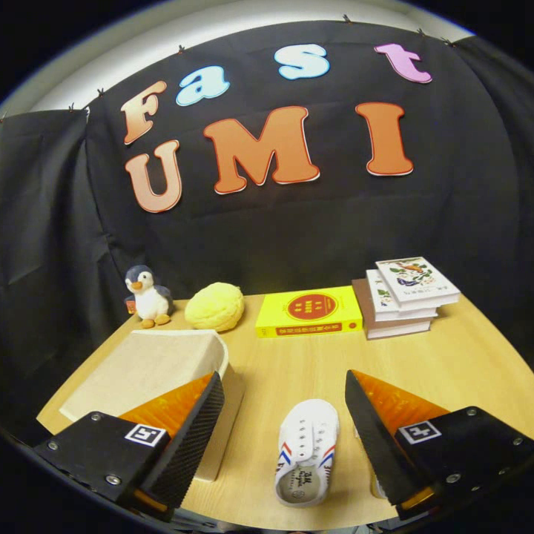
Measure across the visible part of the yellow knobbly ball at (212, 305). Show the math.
True span: about 15.0 cm
Edges: (188, 302), (243, 310)
Span in the image = sqrt((243 - 188)^2 + (310 - 302)^2) = 56 px
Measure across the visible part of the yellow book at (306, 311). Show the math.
True span: about 25.7 cm
Edges: (258, 316), (358, 307)
Span in the image = sqrt((358 - 258)^2 + (316 - 307)^2) = 100 px
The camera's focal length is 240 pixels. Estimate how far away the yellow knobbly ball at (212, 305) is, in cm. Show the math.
Distance = focal length * true span / span in the image = 240 * 15.0 / 56 = 64.3 cm
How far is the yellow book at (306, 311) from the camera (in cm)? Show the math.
Distance = focal length * true span / span in the image = 240 * 25.7 / 100 = 61.7 cm
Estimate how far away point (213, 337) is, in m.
0.36
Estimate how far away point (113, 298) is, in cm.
101.6
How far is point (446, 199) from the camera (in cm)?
66.9
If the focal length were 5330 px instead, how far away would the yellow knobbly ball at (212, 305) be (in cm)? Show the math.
Distance = focal length * true span / span in the image = 5330 * 15.0 / 56 = 1427.7 cm
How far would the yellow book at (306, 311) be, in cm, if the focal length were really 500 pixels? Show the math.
Distance = focal length * true span / span in the image = 500 * 25.7 / 100 = 128.5 cm
